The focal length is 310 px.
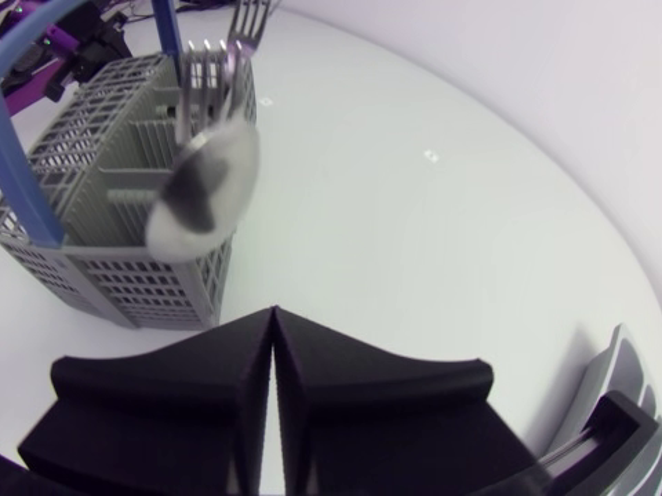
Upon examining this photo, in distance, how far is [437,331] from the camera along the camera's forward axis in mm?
250

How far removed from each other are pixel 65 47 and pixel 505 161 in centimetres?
58.6

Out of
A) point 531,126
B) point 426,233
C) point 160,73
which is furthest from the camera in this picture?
point 531,126

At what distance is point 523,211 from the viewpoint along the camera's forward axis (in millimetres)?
357

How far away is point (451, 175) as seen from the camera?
0.366 metres

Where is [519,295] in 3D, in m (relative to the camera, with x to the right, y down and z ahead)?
(0.199, 0.051, 0.283)

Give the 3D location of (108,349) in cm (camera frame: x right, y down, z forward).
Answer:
(-16.9, 8.3, 19.0)

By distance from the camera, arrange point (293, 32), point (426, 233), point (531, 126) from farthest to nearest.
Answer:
point (293, 32)
point (531, 126)
point (426, 233)

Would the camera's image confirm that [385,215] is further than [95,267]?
Yes

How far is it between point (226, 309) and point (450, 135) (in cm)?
38.4

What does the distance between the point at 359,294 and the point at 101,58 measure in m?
0.346

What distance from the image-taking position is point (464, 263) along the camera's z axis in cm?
29.3

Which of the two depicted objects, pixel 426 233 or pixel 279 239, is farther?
pixel 426 233

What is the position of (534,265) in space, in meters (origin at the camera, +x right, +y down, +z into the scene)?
(0.239, 0.023, 0.310)

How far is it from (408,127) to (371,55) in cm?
27.0

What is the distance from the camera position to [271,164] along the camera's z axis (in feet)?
1.068

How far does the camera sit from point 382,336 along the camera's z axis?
0.787ft

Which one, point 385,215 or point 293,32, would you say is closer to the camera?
point 385,215

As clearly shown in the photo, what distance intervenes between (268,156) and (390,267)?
18.0 cm

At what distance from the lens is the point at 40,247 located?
11.8 centimetres

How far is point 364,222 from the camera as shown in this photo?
11.83 inches

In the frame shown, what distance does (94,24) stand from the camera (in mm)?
189

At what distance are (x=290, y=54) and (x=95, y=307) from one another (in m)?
0.537
